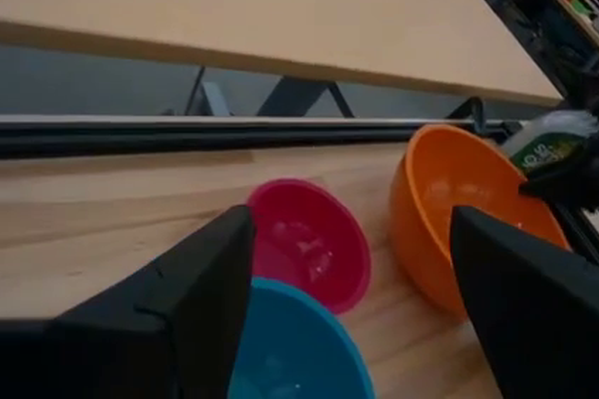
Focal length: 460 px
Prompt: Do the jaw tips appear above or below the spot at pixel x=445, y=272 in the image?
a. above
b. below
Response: a

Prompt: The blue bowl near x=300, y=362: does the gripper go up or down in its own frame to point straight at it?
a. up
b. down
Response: b

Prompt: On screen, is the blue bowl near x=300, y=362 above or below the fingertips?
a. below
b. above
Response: a

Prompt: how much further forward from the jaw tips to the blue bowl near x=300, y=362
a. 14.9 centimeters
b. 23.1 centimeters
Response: a

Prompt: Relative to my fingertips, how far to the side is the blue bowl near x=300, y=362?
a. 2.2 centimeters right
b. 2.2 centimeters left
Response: b

